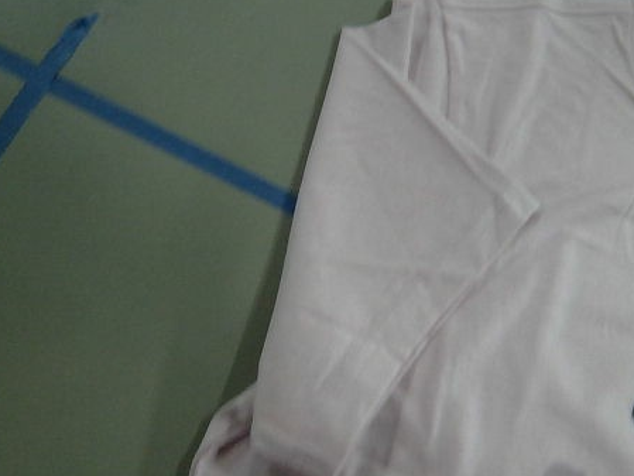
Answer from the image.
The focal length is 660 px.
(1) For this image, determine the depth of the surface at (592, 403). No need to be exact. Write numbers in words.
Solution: three hundred thirteen millimetres
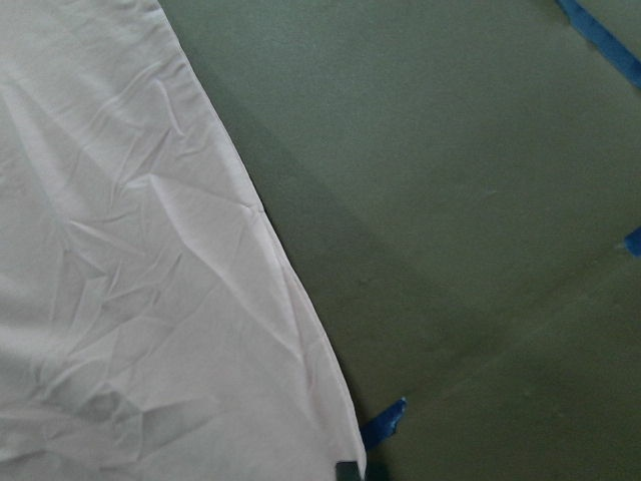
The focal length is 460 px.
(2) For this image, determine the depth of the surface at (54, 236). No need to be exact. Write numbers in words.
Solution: two hundred sixty-nine millimetres
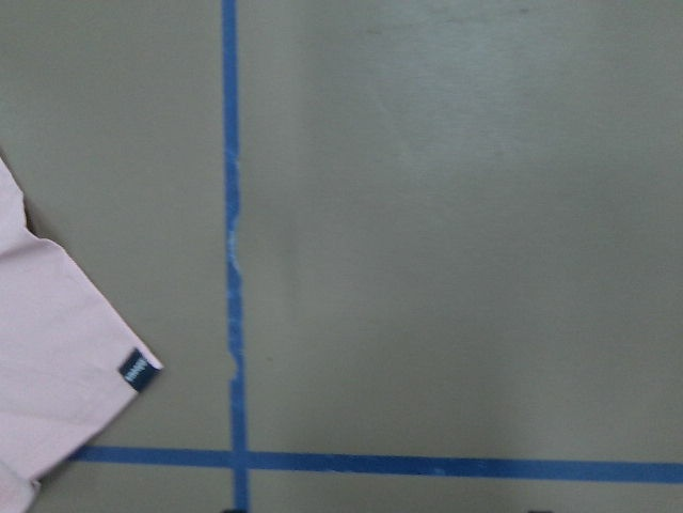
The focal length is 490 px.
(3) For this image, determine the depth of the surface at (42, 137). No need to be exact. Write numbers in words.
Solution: three hundred thirty-two millimetres
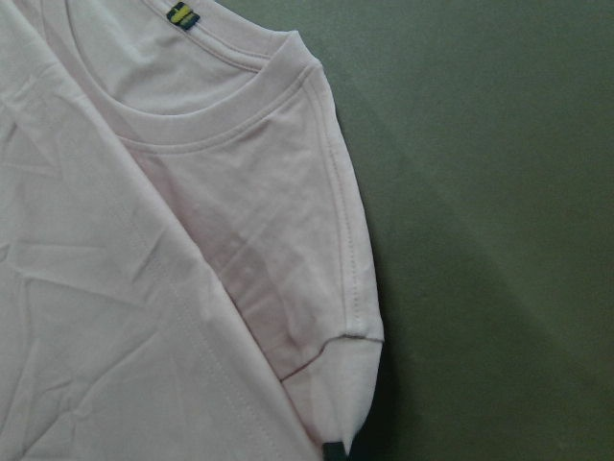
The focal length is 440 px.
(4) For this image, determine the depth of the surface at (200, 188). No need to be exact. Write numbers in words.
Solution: two hundred twenty-five millimetres
